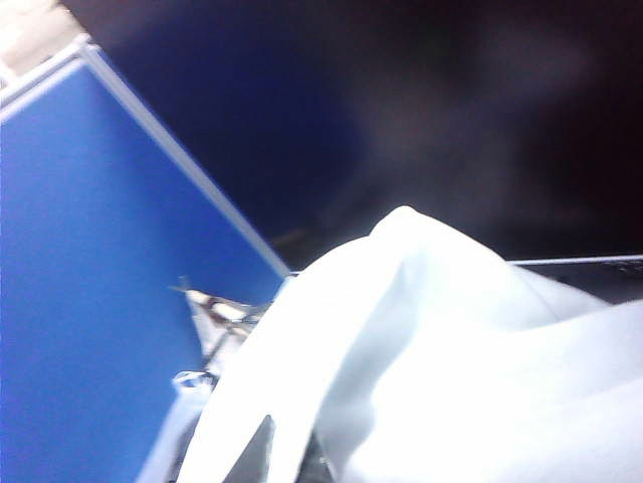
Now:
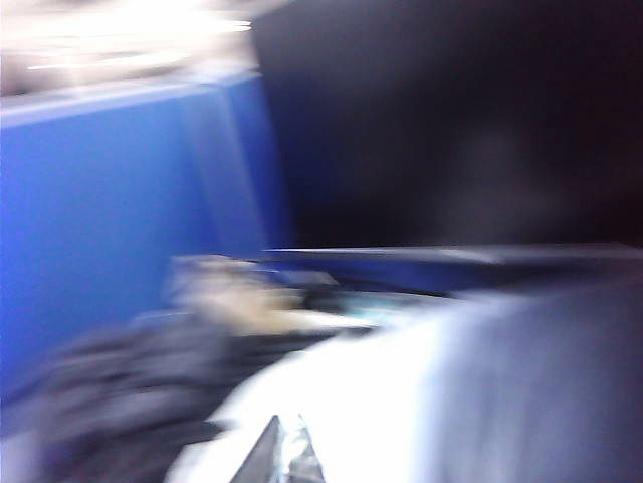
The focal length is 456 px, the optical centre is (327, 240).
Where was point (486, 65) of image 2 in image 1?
out of view
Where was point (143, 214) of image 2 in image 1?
[120, 276]
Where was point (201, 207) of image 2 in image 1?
[194, 227]
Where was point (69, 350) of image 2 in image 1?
out of view
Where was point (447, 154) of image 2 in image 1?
[555, 110]
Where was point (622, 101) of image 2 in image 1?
out of view
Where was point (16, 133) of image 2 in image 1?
out of view
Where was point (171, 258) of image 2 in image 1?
[181, 307]
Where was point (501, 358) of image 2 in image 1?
out of view
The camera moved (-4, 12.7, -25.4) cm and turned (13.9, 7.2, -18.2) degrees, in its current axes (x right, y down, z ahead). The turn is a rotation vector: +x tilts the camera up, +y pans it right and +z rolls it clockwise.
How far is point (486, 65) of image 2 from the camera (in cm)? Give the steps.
Match in image 1: out of view, so can't triangulate
Depth by eye ≈ 46.2 cm
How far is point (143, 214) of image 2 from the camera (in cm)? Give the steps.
Match in image 1: (120, 276)
Lens distortion: small
With the camera's turn undone = (120, 276) rotated by (-13.9, -7.2, 18.2) degrees = (19, 311)
Shift in x = 19 - 143 = -124 px
Pixels from centre = 19 - 327 = -308 px
Depth = (focal length * move right - pixels from centre * move ahead) / shift = (456 * (-4) - (-308) * (-25.4)) / (-124) = (-1824 - 7823.2) / (-124) = -9647.2 / (-124) = 77.8 cm
